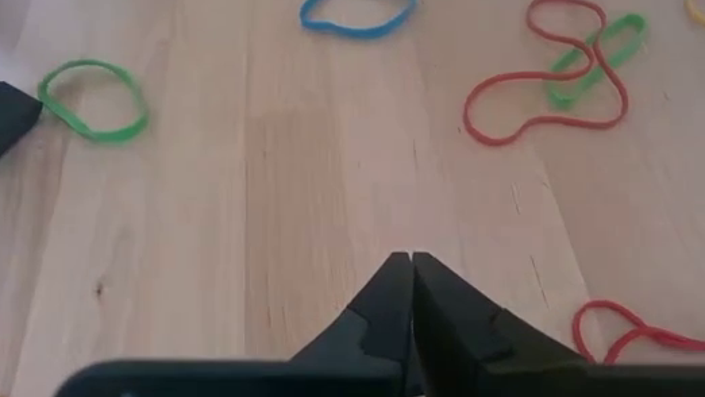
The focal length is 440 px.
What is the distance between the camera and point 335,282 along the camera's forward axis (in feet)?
0.609

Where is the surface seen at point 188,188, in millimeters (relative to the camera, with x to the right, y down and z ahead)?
(-79, -5, 215)

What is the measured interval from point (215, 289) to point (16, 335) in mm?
84

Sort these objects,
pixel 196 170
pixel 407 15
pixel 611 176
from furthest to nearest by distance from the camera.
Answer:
pixel 407 15, pixel 196 170, pixel 611 176

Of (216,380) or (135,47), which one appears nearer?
(216,380)

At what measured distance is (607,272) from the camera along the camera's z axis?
177 millimetres

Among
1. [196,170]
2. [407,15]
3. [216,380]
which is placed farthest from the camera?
[407,15]

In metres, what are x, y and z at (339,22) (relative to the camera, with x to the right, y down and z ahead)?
(-0.007, -0.105, 0.263)

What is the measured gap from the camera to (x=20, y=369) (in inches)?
7.04

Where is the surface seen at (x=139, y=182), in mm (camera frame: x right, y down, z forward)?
(-105, -7, 219)

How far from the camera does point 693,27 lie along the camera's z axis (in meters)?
0.238

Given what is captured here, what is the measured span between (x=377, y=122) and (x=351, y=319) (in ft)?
0.544

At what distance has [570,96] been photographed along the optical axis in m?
0.221

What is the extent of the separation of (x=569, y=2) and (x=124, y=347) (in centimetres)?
29.3

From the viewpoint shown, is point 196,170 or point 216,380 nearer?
point 216,380

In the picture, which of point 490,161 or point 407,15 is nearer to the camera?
point 490,161

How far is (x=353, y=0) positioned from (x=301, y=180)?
5.11 inches

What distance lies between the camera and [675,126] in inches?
8.21

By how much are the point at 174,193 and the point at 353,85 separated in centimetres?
10.7

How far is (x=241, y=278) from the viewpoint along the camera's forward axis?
0.190 metres

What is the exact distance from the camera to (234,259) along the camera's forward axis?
7.67 inches

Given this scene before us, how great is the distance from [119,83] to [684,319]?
30.0 cm

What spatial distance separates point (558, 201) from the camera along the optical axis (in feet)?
0.639
